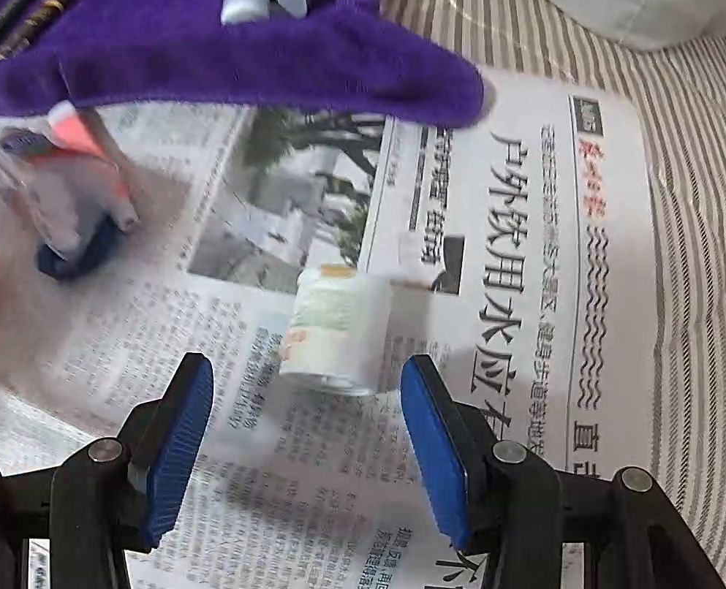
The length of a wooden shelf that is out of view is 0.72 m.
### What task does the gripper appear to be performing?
The gripper appears to be approaching a small white object in order to grasp it.

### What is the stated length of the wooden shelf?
0.72 m

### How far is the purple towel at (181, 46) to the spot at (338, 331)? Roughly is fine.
130 mm.

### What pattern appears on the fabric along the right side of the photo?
Narrow stripes

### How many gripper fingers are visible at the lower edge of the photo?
Two

